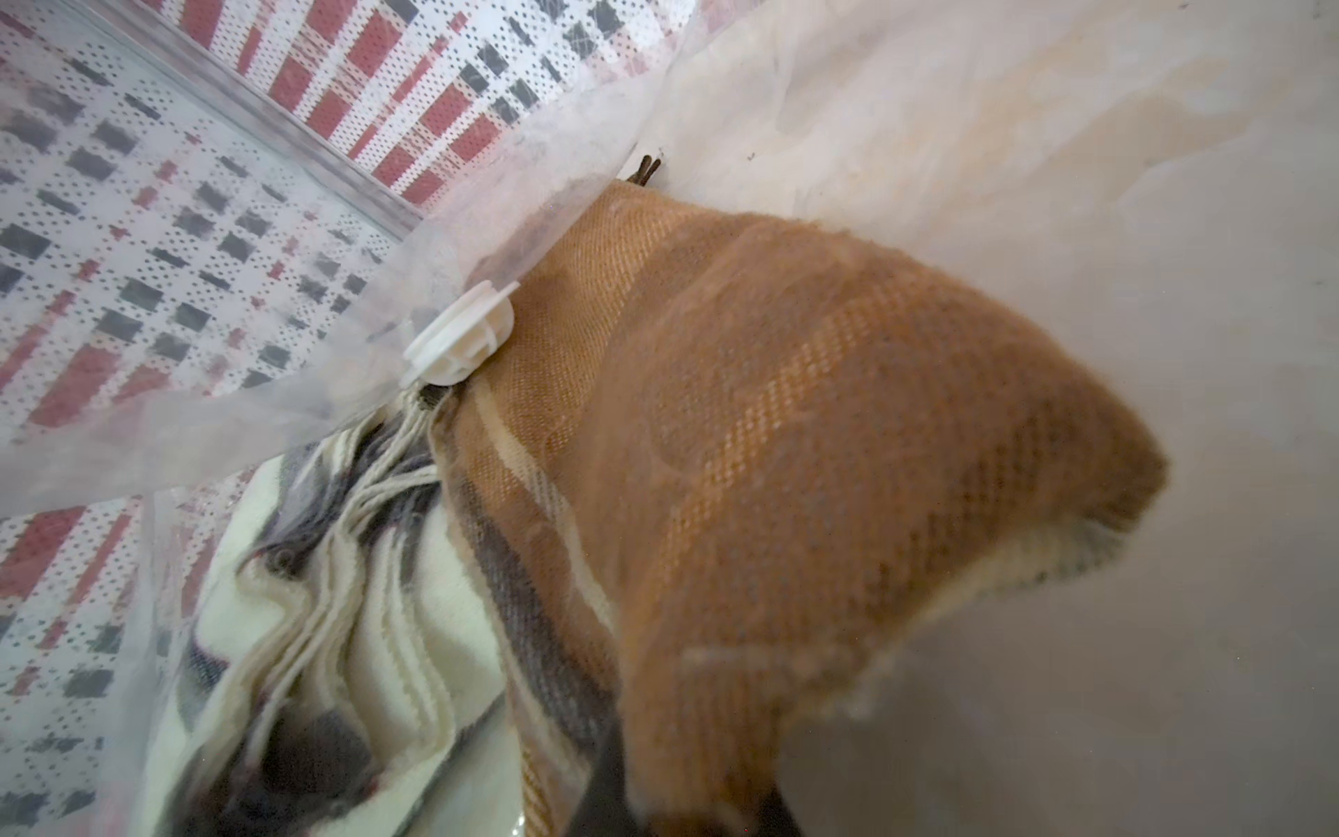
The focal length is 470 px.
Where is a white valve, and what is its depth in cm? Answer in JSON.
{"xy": [467, 333], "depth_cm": 16.9}
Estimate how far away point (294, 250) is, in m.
0.52
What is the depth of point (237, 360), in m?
0.48
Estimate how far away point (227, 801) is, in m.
0.12
